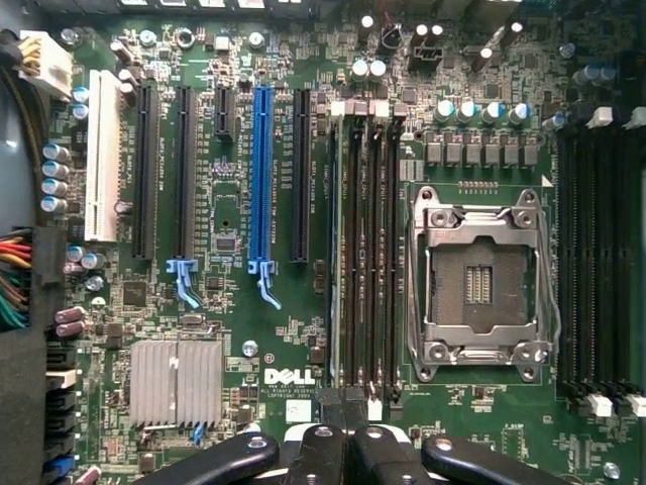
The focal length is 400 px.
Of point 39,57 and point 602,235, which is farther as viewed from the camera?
point 602,235

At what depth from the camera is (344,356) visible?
0.209m

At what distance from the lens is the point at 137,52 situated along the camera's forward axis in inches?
8.41

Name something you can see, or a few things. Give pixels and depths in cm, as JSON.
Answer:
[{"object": "empty CPU socket", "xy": [474, 273], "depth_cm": 21.2}, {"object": "motherboard", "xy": [232, 333], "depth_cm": 21.1}, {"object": "capacitors", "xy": [466, 109], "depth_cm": 20.9}, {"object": "memory slot bank", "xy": [368, 253], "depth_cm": 21.1}]

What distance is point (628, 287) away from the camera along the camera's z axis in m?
0.213

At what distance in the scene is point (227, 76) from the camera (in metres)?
0.214

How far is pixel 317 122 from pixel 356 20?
0.061 m

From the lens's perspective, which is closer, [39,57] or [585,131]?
[39,57]

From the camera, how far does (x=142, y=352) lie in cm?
19.8

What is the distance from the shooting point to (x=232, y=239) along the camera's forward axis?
8.34 inches

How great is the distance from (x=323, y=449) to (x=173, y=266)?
12.8cm

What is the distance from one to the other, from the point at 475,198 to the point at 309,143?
95mm

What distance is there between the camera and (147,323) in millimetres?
210

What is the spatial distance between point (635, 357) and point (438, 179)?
143 mm

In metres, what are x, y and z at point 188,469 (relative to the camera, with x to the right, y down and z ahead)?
(-0.029, 0.048, 0.086)

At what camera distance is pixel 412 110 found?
216 mm

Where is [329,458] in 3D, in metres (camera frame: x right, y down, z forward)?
(0.002, 0.050, 0.094)
